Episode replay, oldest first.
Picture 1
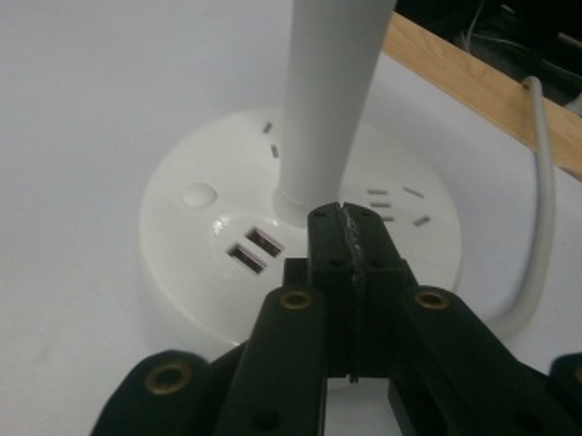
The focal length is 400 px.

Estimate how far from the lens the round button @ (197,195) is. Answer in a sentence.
It's about 5.6 inches away.
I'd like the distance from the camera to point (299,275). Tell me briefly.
Close to 3.6 inches.
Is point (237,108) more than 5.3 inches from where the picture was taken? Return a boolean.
True
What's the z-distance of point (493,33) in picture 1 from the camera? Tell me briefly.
61.3 inches or so.
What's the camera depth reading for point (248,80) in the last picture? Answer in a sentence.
Point (248,80) in the last picture sits about 9.3 inches away.
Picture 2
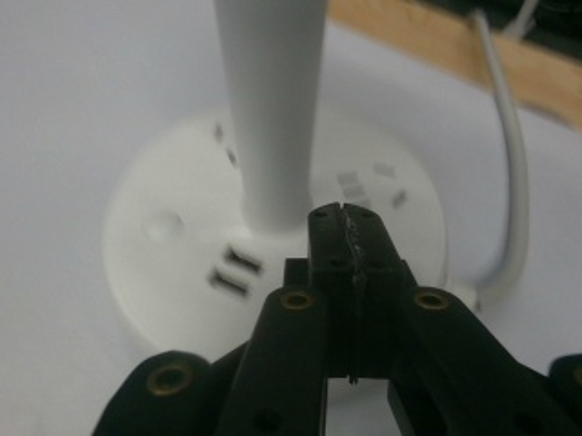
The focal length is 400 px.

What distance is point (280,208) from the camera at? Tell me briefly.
Estimated at 4.8 inches.
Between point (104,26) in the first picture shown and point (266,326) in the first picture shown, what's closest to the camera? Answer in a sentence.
Pretty sure it's point (266,326) in the first picture shown.
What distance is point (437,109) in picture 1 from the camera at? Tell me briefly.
Around 9.3 inches.
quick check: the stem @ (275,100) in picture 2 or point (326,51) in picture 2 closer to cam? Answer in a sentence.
That would be the stem @ (275,100) in picture 2.
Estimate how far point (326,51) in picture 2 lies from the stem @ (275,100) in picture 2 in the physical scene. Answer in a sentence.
That's roughly 6.6 inches.
